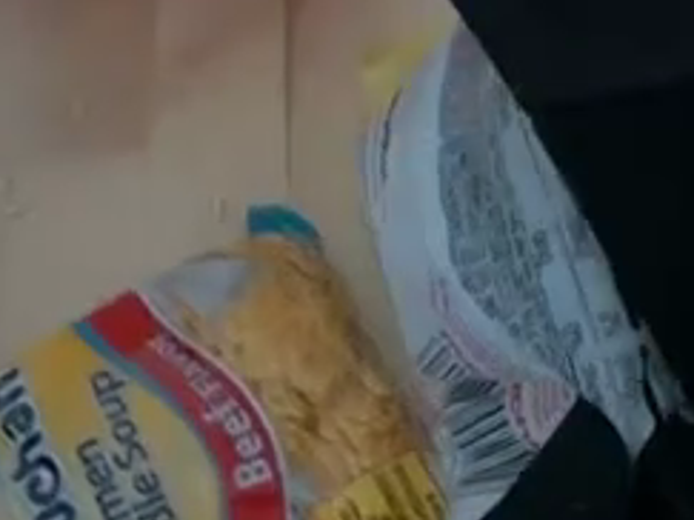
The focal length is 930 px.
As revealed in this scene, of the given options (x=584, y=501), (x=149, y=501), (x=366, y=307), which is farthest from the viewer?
(x=366, y=307)

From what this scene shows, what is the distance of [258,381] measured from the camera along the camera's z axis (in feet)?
0.869

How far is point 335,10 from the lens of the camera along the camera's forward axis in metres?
0.353

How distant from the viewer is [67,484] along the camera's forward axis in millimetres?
259

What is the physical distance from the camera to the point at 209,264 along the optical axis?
28.5cm

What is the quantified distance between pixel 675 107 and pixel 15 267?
291mm

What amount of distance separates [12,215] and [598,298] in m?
0.281

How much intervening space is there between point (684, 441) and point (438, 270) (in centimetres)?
4.6

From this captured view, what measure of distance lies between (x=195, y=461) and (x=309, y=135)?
0.126 meters

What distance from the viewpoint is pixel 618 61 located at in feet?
0.253

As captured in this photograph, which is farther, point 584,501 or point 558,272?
point 558,272

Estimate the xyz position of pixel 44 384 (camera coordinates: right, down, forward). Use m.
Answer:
(-0.079, 0.034, 0.271)

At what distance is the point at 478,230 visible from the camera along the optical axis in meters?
0.114

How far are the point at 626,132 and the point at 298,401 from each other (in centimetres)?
19.2

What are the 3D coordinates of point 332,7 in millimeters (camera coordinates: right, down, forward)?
(-3, -93, 353)

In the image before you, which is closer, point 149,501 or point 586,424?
point 586,424

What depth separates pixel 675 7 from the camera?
0.073 meters

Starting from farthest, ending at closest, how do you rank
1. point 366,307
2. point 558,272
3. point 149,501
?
point 366,307 > point 149,501 > point 558,272

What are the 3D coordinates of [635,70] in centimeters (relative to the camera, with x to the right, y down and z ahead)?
(2.5, -1.6, 7.6)

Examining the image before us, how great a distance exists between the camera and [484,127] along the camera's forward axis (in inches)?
4.29

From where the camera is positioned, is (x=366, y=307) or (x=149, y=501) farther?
(x=366, y=307)

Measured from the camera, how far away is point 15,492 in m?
0.265
